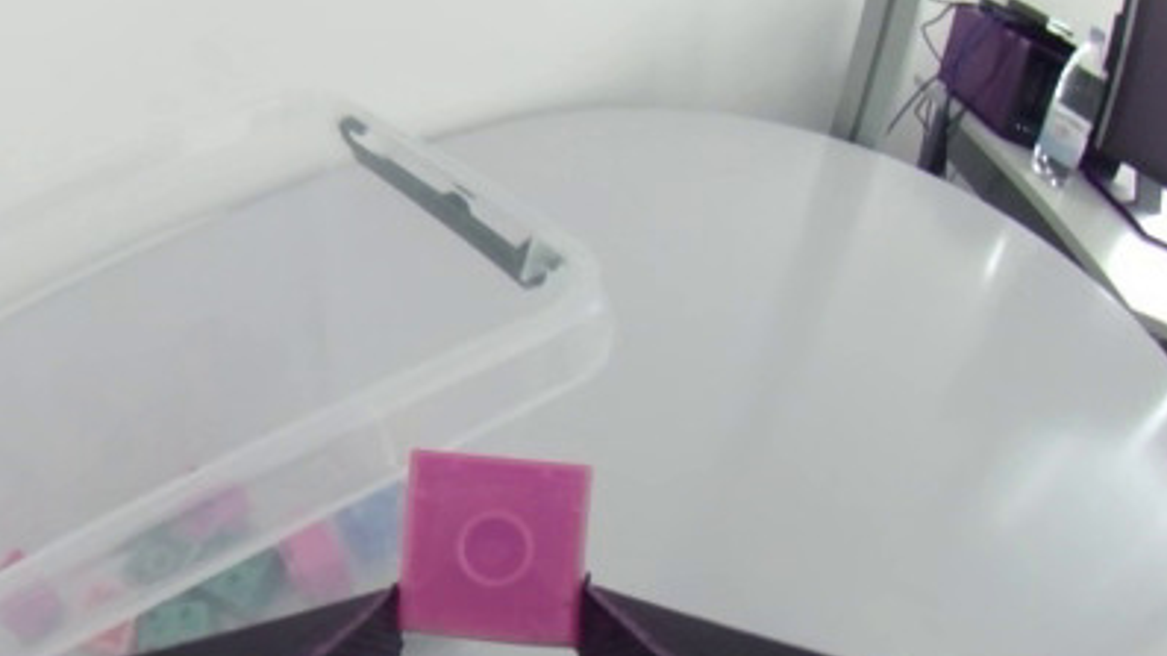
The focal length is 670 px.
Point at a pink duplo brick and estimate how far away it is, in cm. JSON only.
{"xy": [498, 507], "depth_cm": 10.3}
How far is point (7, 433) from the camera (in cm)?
34.5
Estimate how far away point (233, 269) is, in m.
0.456
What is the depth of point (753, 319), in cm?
42.9
